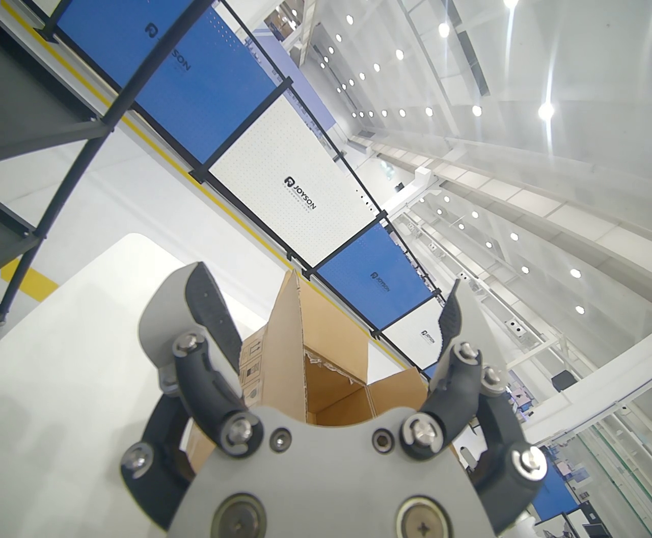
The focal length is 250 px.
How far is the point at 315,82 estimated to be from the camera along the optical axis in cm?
680.6

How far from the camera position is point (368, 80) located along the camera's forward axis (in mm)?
7077

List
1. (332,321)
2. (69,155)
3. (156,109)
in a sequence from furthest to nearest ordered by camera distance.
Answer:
(156,109)
(69,155)
(332,321)

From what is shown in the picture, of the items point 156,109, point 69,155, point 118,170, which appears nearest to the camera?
point 69,155

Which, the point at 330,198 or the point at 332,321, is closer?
the point at 332,321

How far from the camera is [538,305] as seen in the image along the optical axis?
20.040ft

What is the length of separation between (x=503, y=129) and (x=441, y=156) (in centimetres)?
185.1

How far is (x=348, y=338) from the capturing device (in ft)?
1.855

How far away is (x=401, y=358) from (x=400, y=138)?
6833mm

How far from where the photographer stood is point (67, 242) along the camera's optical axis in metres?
0.970

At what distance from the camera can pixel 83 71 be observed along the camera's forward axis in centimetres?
166.0

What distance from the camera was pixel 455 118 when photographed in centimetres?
603.4

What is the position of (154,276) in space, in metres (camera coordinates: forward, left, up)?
(0.468, 0.352, -0.015)

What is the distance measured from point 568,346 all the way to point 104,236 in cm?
800.1

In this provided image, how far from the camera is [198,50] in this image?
1.714m

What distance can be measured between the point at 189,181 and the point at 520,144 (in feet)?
21.022

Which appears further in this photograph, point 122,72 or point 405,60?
point 405,60

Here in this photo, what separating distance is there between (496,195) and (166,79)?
21.509ft

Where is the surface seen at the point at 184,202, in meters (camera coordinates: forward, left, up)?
(1.831, 1.141, 0.512)

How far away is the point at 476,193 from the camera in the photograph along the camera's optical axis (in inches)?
256.61

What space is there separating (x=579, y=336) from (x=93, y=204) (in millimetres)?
8370

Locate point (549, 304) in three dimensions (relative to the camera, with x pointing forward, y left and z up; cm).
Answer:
(602.6, -558.8, -92.9)

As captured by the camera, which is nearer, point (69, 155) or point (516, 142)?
point (69, 155)
